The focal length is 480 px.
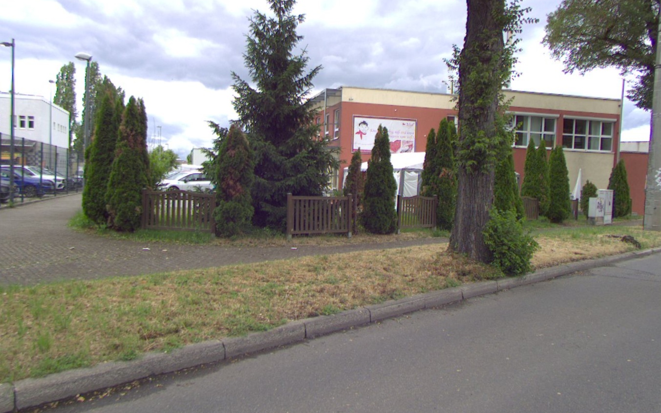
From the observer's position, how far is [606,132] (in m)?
31.6

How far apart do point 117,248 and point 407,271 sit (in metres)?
5.90

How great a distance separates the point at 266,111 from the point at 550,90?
22.4 meters

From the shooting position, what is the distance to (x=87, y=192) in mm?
11880

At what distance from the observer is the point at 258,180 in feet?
39.5

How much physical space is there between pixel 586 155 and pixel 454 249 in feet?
85.0

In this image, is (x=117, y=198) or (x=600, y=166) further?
(x=600, y=166)

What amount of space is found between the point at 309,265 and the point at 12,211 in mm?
13061

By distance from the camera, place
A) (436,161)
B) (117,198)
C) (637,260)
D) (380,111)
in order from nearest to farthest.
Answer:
(117,198), (637,260), (436,161), (380,111)

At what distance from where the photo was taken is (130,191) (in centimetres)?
1145

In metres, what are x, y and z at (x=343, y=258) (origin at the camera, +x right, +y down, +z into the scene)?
(0.20, 0.87, 8.50)

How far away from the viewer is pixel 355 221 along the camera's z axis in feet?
44.8

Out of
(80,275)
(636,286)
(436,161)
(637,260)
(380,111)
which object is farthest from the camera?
(380,111)

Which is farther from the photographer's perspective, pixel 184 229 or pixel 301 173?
pixel 301 173

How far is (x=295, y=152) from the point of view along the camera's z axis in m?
13.5

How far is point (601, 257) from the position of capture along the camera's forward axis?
11.6 metres

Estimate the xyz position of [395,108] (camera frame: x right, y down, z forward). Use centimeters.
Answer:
(393, -576, 2993)

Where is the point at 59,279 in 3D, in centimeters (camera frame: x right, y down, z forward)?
(-344, 90, 587)

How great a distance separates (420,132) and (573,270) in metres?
20.9

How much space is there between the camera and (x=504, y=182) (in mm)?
18654

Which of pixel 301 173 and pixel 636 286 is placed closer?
pixel 636 286

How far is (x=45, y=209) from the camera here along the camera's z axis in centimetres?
1686

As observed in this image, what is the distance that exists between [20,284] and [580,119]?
35.4 metres
